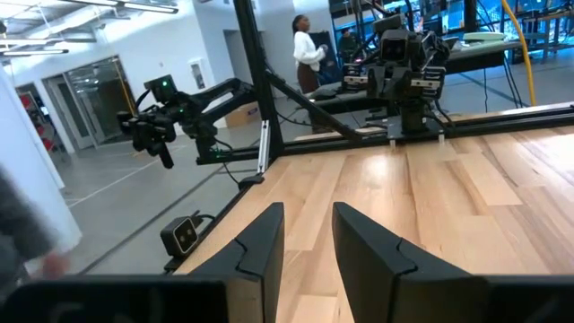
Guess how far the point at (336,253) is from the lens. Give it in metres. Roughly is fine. 0.10 metres
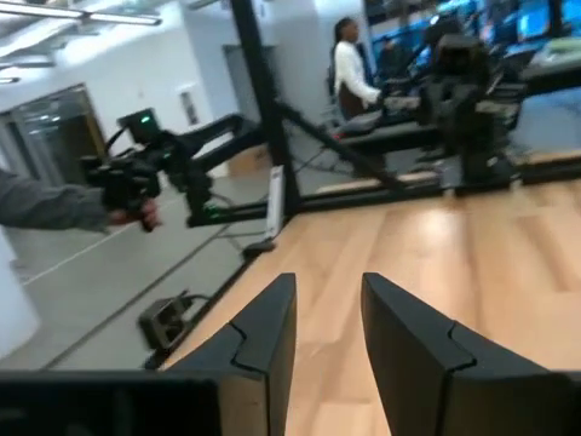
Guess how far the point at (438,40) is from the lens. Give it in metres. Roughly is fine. 0.58 metres
